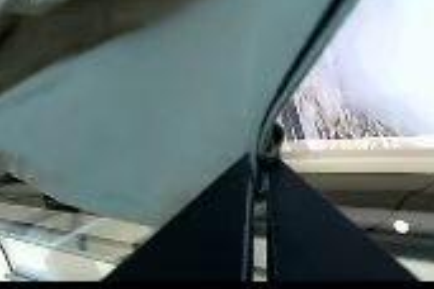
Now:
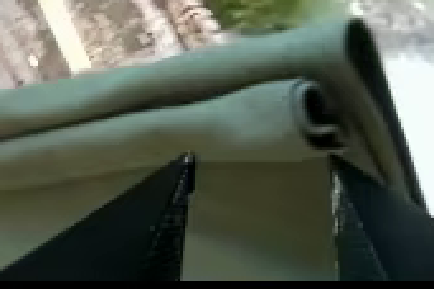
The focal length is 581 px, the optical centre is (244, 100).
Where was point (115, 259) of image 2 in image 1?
on the gripper
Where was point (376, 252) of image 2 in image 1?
on the gripper
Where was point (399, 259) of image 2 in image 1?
on the gripper
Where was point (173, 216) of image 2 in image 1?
on the gripper
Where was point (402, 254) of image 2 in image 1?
on the gripper
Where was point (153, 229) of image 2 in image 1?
on the gripper
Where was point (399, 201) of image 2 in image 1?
on the gripper
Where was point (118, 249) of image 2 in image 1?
on the gripper
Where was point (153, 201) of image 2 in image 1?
on the gripper
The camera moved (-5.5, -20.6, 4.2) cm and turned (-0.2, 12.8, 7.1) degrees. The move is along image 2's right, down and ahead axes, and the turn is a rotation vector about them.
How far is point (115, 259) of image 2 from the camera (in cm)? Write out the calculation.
In image 1: it moves with the camera, so can't triangulate
Depth by eye ≈ 10.5 cm
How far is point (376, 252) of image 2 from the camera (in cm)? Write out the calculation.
In image 1: it moves with the camera, so can't triangulate
Depth by eye ≈ 11.9 cm
